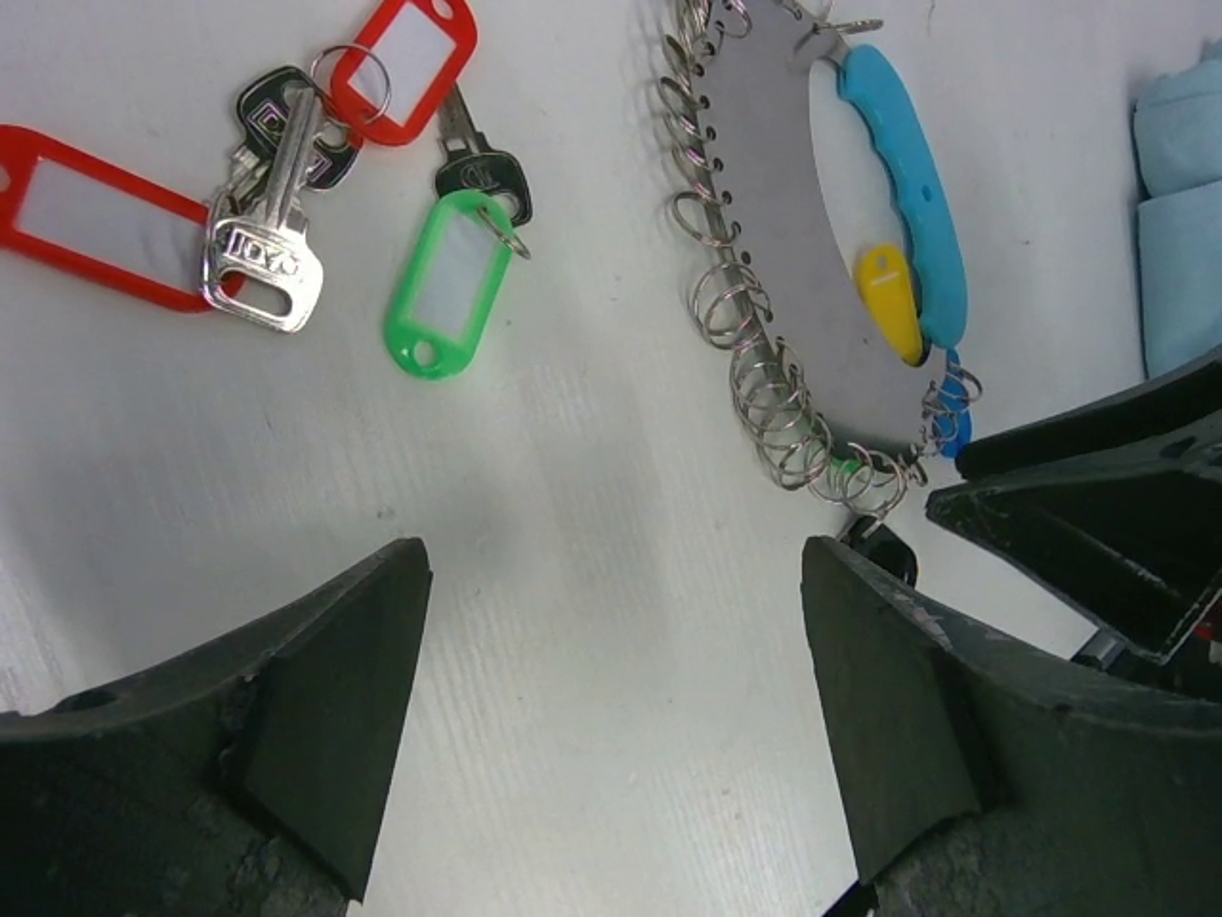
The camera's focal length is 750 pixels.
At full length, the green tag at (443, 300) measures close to 49 mm.
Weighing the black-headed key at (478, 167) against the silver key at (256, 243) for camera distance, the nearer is the silver key.
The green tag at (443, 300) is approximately 22 mm in width.
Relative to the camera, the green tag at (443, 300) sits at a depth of 180 mm.
